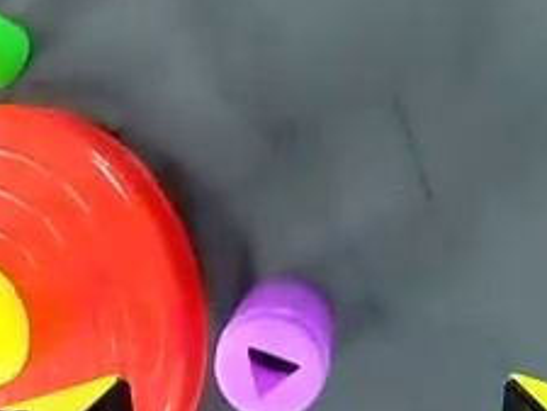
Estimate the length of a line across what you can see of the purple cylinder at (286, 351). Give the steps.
Real size ≈ 3.1 cm
Edge pixels: (217, 351), (329, 351)
Size in the image = 329 − 217 = 112 px
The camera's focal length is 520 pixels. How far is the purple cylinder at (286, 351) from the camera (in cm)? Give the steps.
Distance = focal length × real size ÷ size in the image = 520 × 3.1 ÷ 112 = 14.4 cm
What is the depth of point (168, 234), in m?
0.176
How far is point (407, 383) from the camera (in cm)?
18.7
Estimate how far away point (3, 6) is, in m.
0.189
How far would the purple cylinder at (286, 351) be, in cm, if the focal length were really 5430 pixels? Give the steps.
Distance = focal length × real size ÷ size in the image = 5430 × 3.1 ÷ 112 = 150.3 cm
